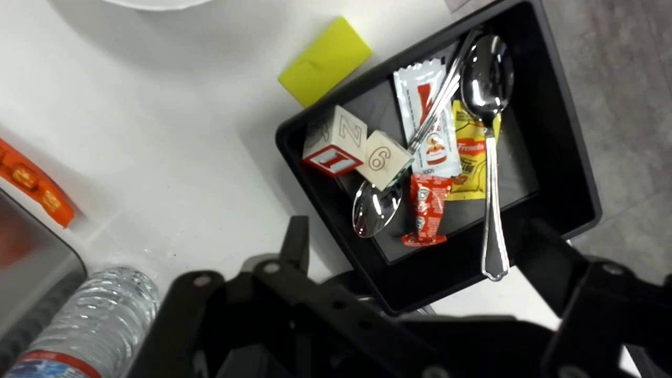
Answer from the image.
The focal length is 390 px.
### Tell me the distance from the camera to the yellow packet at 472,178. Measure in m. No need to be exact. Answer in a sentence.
The depth is 0.29 m.

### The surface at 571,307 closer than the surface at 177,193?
yes

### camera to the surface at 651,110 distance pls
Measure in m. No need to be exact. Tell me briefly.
1.16 m, roughly.

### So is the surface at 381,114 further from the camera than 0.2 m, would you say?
yes

